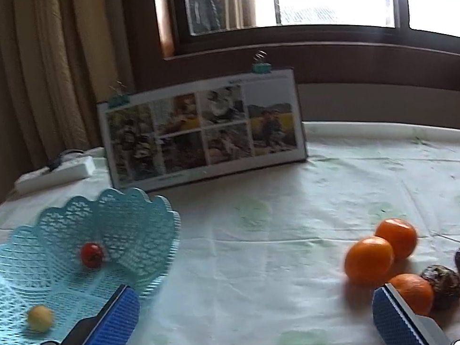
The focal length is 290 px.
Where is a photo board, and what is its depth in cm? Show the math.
Location: (204, 132)
Edge pixels: (193, 82), (212, 177)
Size in the image = √((212 - 193)² + (177 - 82)²) = 97 px
True size ≈ 13.8 cm
Depth = focal length × true size / size in the image = 290 × 13.8 / 97 = 41.3 cm
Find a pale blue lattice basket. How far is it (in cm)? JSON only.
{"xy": [142, 208], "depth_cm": 27.7}
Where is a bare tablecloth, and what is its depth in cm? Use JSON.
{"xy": [270, 256], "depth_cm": 26.3}
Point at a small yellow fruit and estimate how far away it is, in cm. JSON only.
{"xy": [40, 317], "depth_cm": 18.2}
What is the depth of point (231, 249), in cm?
27.8
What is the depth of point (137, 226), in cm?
27.9
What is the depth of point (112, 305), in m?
0.089
